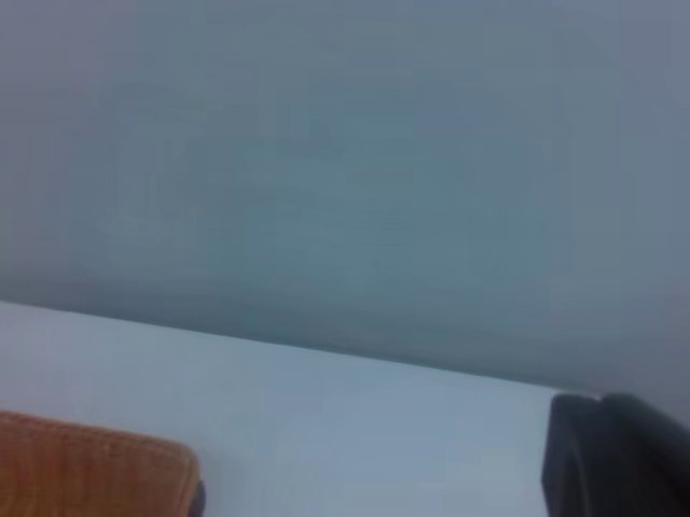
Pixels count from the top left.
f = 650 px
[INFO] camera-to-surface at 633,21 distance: 26.6 inches
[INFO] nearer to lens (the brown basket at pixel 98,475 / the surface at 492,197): the brown basket at pixel 98,475
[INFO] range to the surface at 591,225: 31.8 inches
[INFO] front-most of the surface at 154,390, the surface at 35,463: the surface at 35,463
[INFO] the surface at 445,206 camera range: 32.7 inches
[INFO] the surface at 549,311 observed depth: 34.9 inches
